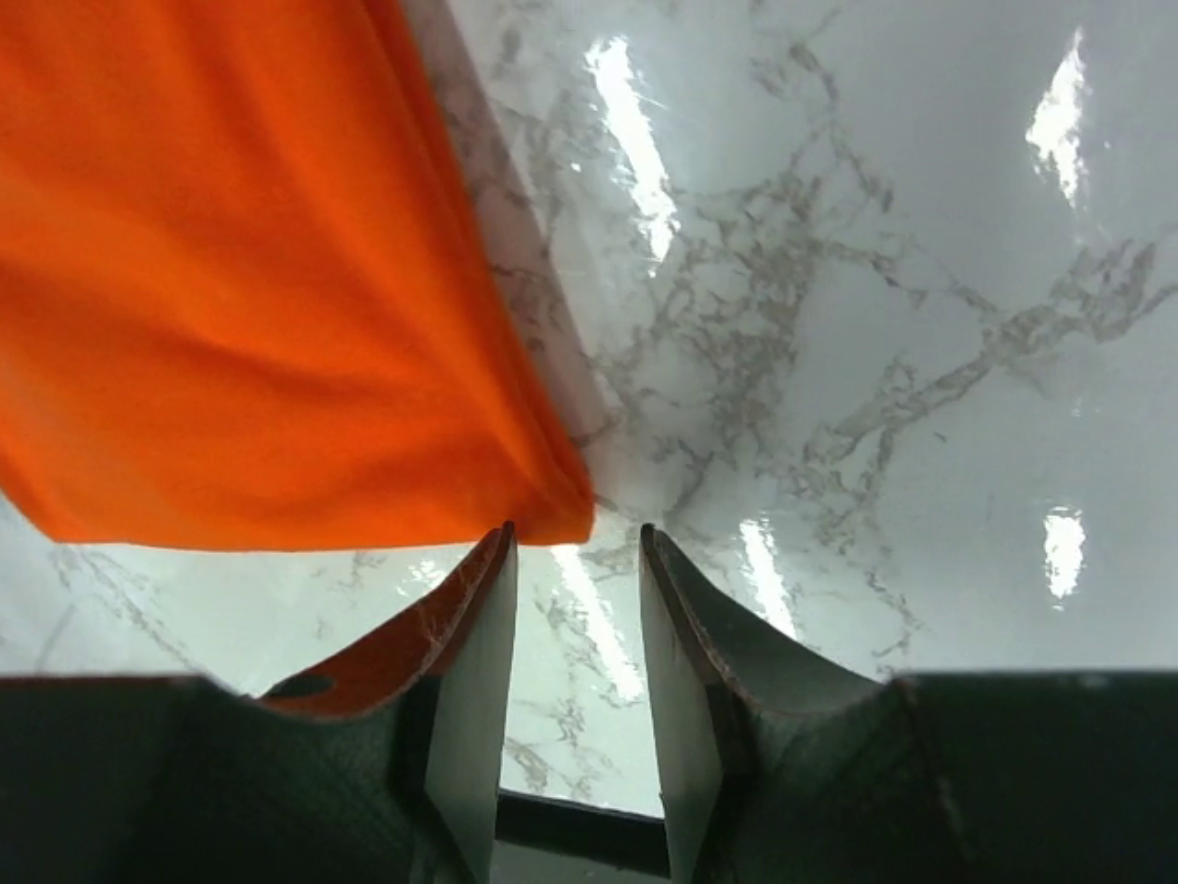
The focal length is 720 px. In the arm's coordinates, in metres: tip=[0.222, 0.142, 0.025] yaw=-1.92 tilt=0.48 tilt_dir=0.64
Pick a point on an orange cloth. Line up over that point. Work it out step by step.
Orange cloth: at (264, 354)
Going straight down, the gripper lands at: (591, 519)
Error right in the picture ≈ -0.070 m
Error up in the picture ≈ 0.032 m
Picture right, in the arm's axes = (cos(yaw), sin(yaw)) = (cos(-1.92), sin(-1.92)) = (-0.342, -0.940)
Picture up, in the arm's axes = (-sin(yaw), cos(yaw)) = (0.940, -0.342)
Move = error right × picture right + error up × picture up = -0.070 × (-0.342, -0.940) + 0.032 × (0.940, -0.342) = (0.054, 0.055) m
Goal = tip + move = (0.222, 0.142) + (0.054, 0.055) = (0.276, 0.197) m
Length of the move = √(0.054² + 0.055²) = 0.077 m
Lined up before the move (within 0.02 m)? 0.077 ≥ 0.02, so no
